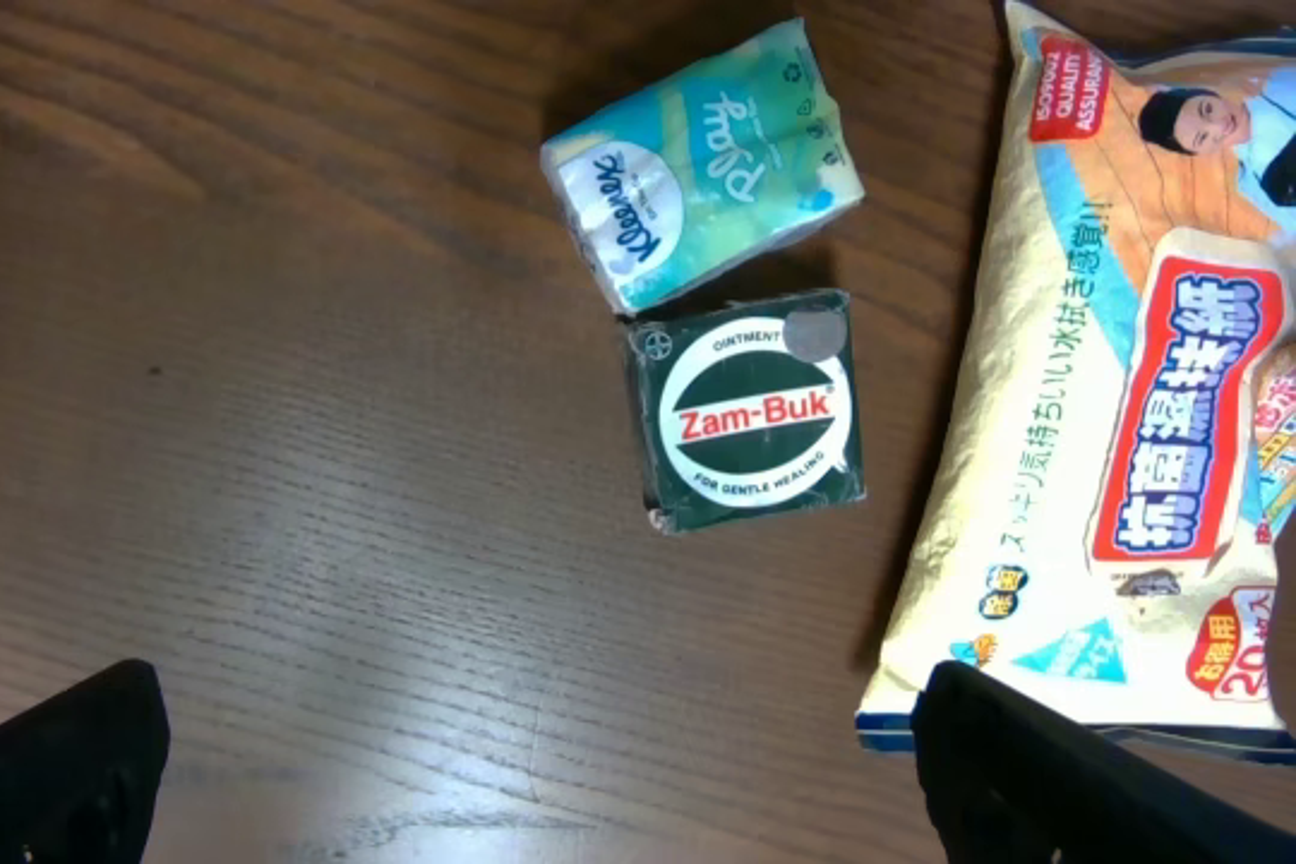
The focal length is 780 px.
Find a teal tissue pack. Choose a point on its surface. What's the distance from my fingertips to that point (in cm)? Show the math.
Where the fingertips would meet: at (527, 709), depth ≈ 9.5 cm
Teal tissue pack: at (702, 171), depth ≈ 20.3 cm
Ahead = object depth − fingertip depth = 20.3 − 9.5 = 10.8 cm
Right of the fingertips ≈ 4.4 cm
Down from the fingertips ≈ -10.2 cm
Straight-line distance = √(ahead² + right² + down²) = √(10.8² + 4.4² + (-10.2)²) = 15.5 cm
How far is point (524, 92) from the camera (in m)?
0.228
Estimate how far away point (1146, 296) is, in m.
0.201
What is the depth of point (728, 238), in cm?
20.8
